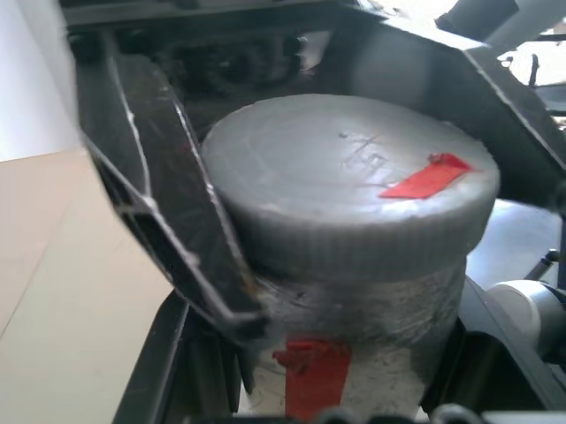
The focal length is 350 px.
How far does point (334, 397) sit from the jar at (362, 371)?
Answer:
0.8 centimeters
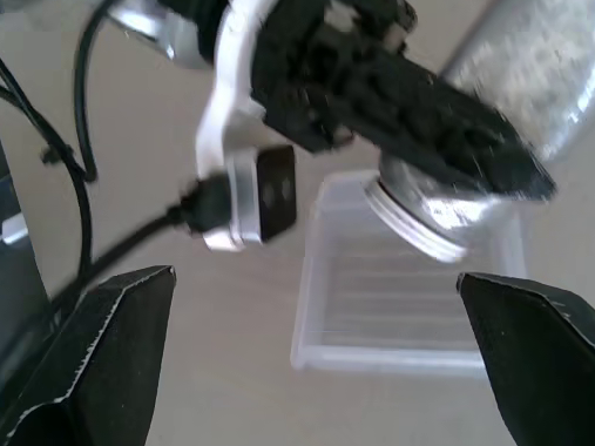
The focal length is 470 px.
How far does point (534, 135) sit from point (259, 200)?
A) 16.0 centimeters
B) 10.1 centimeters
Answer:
B)
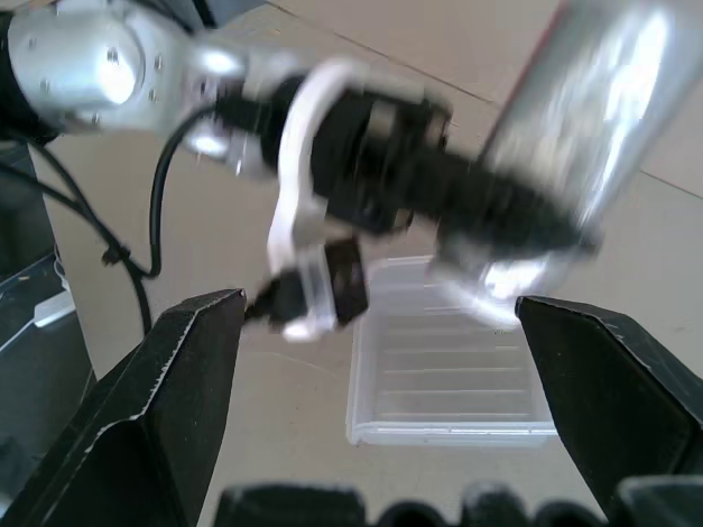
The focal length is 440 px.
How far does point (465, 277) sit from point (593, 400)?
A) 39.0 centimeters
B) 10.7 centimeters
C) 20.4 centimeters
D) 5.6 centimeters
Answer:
B)
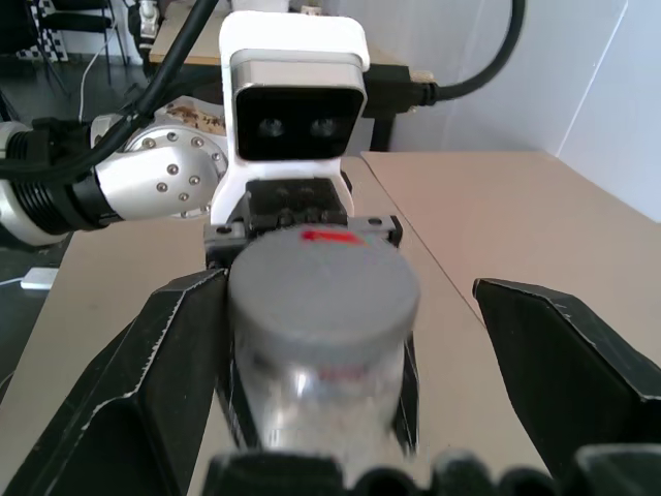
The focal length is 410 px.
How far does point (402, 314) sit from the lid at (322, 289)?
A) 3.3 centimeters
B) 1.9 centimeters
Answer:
B)
